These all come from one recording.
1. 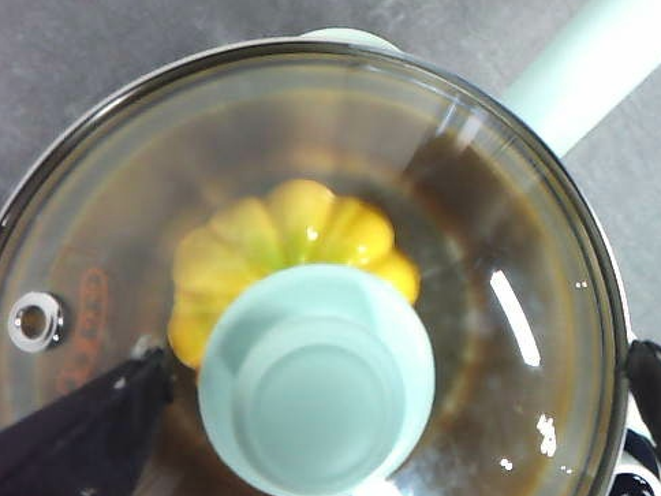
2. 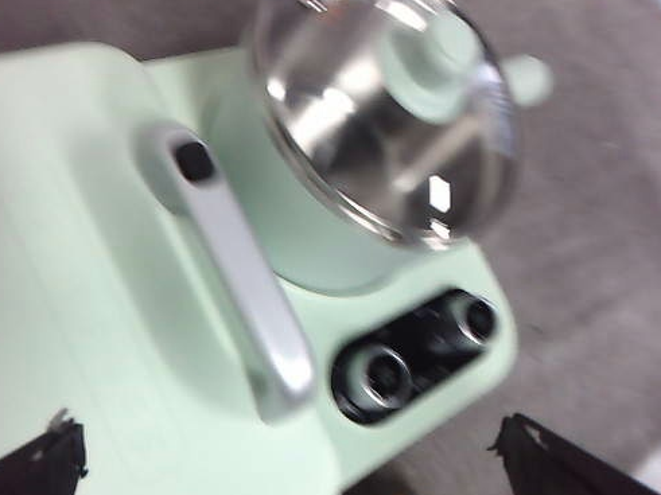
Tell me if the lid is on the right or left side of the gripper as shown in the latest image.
right
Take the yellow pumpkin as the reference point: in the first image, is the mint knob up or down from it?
down
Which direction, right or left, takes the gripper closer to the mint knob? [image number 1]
left
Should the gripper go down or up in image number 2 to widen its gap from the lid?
down
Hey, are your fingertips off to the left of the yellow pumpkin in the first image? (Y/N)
N
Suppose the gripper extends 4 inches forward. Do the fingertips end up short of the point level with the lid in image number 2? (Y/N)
Y
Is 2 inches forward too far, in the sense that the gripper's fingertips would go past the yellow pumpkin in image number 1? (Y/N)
Y
